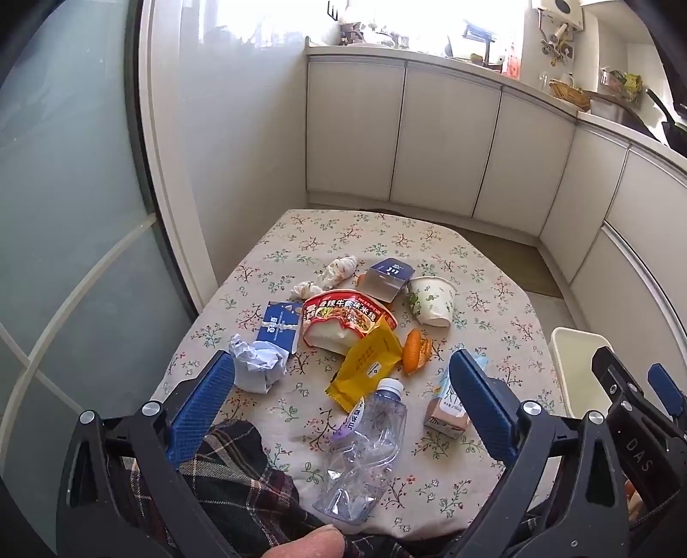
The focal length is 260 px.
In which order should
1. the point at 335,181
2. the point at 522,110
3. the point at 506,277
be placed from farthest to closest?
the point at 335,181, the point at 522,110, the point at 506,277

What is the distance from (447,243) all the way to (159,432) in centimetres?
63.2

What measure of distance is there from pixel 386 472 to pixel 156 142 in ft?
1.538

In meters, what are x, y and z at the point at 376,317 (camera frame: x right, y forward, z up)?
(0.046, 0.366, -0.050)

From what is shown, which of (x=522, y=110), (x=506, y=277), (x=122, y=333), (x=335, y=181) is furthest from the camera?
(x=335, y=181)

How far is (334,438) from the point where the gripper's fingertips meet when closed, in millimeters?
180

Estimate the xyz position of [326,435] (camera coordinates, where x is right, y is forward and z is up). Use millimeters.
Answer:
(-20, 269, -176)

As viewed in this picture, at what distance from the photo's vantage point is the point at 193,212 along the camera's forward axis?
359mm

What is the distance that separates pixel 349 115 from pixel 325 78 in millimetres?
197

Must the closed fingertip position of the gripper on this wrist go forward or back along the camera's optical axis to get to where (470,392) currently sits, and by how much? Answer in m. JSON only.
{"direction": "back", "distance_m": 0.045}

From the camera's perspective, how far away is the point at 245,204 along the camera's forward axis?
71.4 centimetres

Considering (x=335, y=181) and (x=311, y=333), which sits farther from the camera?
(x=335, y=181)

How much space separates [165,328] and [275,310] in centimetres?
19.2

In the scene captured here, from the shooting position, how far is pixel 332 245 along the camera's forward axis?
1.805 feet

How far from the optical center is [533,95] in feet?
2.143

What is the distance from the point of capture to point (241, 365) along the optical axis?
271mm

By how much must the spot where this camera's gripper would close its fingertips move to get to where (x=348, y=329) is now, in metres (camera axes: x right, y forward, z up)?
(0.007, 0.199, -0.024)

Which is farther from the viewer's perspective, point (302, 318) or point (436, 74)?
point (436, 74)

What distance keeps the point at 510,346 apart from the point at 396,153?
90.3 cm

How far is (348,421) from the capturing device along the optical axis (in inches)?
9.99

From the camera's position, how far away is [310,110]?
94.8 centimetres

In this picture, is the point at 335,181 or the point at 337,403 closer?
the point at 337,403

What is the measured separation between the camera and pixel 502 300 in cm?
45.8

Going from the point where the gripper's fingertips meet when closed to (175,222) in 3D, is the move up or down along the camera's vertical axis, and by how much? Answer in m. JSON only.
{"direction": "up", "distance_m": 0.121}

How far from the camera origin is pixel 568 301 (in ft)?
2.663

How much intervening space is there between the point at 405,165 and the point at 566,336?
2.950ft

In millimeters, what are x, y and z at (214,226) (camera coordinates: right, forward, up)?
(-320, 591, 136)
